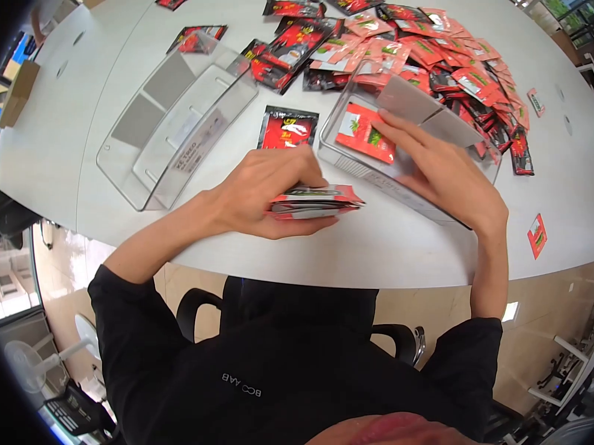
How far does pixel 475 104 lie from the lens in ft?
0.781

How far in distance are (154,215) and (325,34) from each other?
1.142 feet

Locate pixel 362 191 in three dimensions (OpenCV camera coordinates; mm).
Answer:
(80, -38, 270)

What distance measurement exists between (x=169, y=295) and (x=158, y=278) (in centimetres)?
10.1

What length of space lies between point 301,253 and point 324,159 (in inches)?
4.63

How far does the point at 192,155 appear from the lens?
23.9 centimetres

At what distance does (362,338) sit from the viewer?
0.458m

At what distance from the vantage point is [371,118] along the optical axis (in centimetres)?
25.9

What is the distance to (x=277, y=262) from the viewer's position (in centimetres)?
27.3

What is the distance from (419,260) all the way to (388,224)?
0.072 m

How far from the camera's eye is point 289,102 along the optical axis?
0.268 metres

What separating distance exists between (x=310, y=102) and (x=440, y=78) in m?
0.205

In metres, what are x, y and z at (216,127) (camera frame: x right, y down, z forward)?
(-0.098, -0.110, 0.242)

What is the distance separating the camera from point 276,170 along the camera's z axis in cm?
17.9

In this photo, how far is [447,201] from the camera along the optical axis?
20.1 cm

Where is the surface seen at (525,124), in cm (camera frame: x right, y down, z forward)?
(44.7, -18.8, 24.4)

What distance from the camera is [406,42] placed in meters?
0.231
